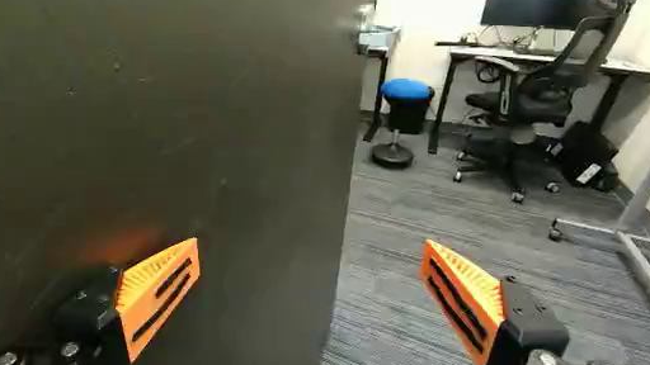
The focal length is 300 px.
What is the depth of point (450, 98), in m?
2.774
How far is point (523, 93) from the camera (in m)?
1.730
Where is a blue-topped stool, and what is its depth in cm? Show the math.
Location: (409, 96)
Edges: (384, 166), (410, 80)
Size in the image = √((410 − 384)² + (166 − 80)²) = 90 px
Actual size ≈ 61.3 cm
Distance = focal length × actual size / size in the image = 300 × 61.3 / 90 = 204.3 cm
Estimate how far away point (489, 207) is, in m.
1.838
